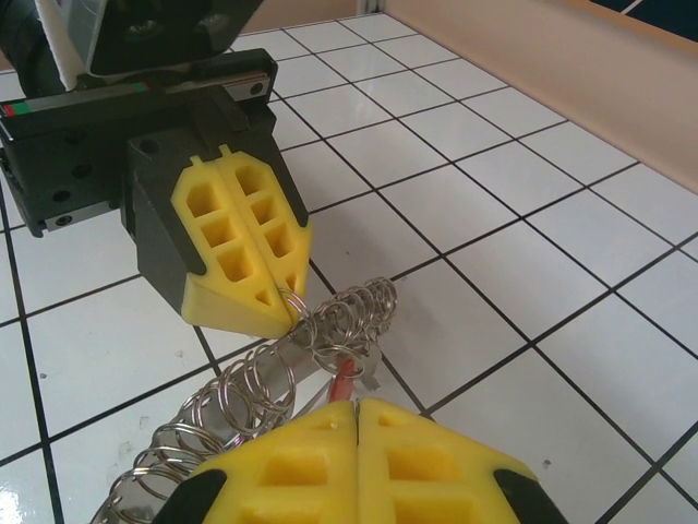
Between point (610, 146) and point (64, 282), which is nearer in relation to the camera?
point (64, 282)

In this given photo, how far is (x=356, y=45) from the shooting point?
65.0cm

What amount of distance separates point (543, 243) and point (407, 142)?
187 millimetres

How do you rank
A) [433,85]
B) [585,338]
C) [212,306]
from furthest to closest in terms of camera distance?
1. [433,85]
2. [585,338]
3. [212,306]

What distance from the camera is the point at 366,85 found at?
22.15 inches

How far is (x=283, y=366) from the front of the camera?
14.9cm

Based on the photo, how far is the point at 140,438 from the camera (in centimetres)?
24.9

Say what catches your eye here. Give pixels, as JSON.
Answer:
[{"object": "keyring", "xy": [328, 329]}, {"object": "keys", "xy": [344, 382]}]

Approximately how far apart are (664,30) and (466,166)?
0.26m

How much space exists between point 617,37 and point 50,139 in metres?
0.59

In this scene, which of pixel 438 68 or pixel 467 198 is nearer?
pixel 467 198

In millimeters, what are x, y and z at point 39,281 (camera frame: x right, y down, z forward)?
(-231, 11, 319)

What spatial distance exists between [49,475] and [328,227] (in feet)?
0.83

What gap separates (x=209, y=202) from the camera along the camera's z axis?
148mm

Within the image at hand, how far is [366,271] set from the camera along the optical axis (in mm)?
348

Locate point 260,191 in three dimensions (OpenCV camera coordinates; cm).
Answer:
(-3.2, -2.7, 15.5)

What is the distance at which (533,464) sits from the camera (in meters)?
0.26

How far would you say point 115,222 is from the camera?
0.36 metres
